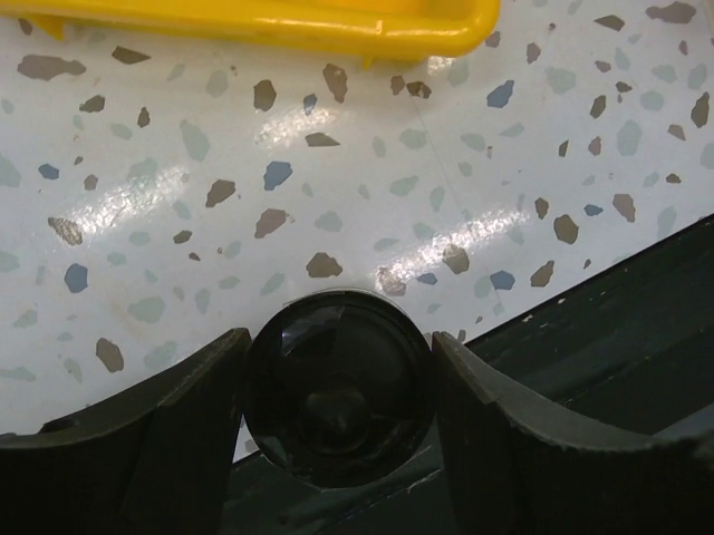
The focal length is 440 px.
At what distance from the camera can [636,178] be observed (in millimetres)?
263

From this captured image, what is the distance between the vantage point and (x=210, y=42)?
0.225 metres

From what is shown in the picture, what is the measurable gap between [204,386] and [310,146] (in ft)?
0.543

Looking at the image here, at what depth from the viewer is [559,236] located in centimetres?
26.2

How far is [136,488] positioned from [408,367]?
0.082 m

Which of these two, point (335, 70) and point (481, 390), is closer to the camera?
point (481, 390)

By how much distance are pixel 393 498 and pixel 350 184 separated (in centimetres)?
19.1

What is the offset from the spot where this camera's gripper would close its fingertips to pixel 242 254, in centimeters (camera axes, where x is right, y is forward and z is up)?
(-5.9, 9.2, 3.3)

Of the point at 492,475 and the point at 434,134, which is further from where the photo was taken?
the point at 434,134

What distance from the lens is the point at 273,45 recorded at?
0.748 ft

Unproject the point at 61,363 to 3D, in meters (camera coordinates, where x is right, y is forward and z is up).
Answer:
(-0.166, 0.236, -0.051)

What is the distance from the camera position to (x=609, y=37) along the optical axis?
250mm

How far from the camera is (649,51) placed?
0.835 ft

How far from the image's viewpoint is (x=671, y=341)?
0.275m

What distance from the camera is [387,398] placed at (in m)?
0.133

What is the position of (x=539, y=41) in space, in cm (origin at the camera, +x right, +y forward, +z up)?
(10.0, 24.6, 13.1)

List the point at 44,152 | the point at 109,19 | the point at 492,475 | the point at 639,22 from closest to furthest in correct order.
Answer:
1. the point at 492,475
2. the point at 109,19
3. the point at 44,152
4. the point at 639,22

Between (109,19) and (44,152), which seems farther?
(44,152)

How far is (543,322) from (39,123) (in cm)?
30.0

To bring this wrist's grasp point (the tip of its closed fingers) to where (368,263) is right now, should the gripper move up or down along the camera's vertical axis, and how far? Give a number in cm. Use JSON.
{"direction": "up", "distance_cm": 2.9}

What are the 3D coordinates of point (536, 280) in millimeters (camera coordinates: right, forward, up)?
(104, 264, -6)

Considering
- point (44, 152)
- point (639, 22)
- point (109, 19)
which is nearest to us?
point (109, 19)

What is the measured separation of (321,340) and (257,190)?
131 mm

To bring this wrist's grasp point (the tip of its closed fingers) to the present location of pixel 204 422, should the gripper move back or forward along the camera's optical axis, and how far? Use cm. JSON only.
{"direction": "back", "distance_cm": 4.5}

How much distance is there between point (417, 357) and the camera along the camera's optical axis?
13.8 cm

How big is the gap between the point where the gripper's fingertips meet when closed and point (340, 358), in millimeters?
16

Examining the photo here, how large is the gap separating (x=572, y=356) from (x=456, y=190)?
0.127m
